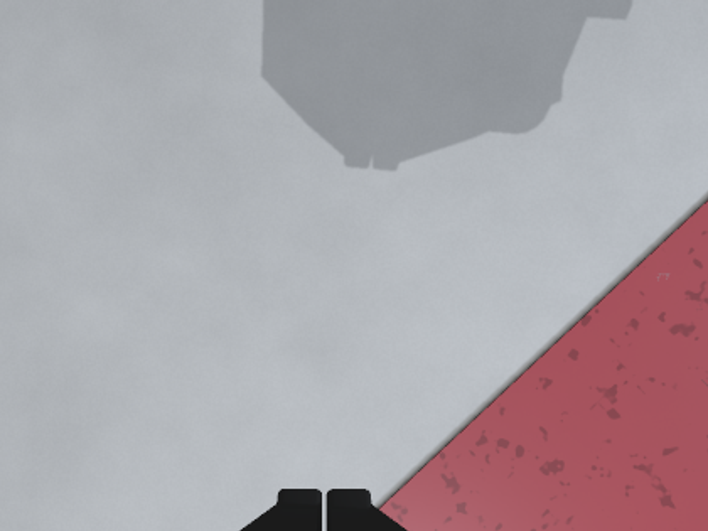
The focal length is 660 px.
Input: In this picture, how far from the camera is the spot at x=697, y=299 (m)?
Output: 0.177 m.
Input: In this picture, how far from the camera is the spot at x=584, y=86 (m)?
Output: 0.183 m.
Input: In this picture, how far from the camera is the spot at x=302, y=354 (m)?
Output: 0.186 m.
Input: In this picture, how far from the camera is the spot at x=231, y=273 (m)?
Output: 0.189 m.
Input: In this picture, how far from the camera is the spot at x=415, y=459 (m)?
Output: 0.182 m.
